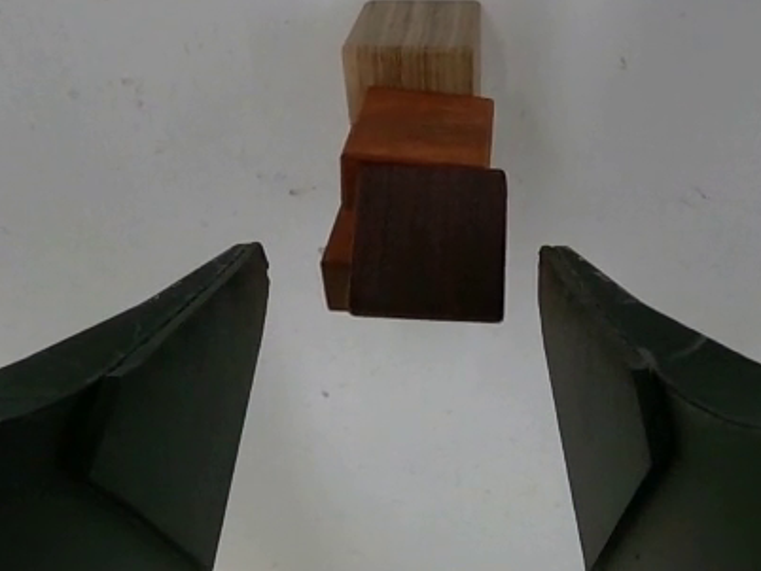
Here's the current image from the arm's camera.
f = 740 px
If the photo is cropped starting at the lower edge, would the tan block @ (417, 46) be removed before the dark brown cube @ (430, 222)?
No.
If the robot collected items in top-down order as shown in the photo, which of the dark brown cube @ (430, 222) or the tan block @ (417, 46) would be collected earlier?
The tan block.
